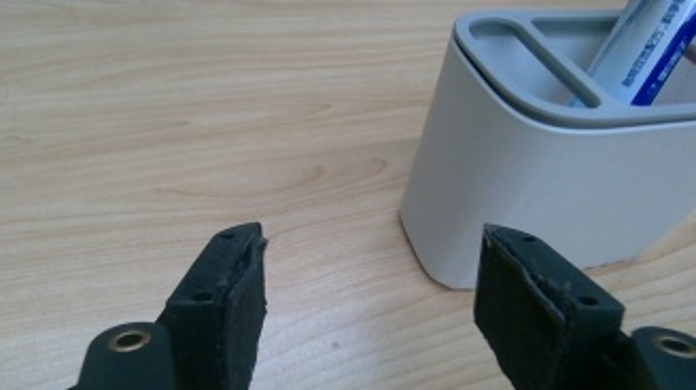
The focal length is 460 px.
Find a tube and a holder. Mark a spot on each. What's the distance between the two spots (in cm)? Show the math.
Tube: at (660, 34), depth ≈ 17.9 cm
Holder: at (584, 160), depth ≈ 16.7 cm
Difference in the image plane ≈ 6.3 cm
Depth difference = 17.9 - 16.7 = 1.2 cm
Straight-line distance = sqrt(difference in the image plane^2 + depth difference^2) = sqrt(6.3^2 + 1.2^2) = 6.4 cm
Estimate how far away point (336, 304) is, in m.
0.229
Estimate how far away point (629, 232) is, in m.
0.233
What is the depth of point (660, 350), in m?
0.063
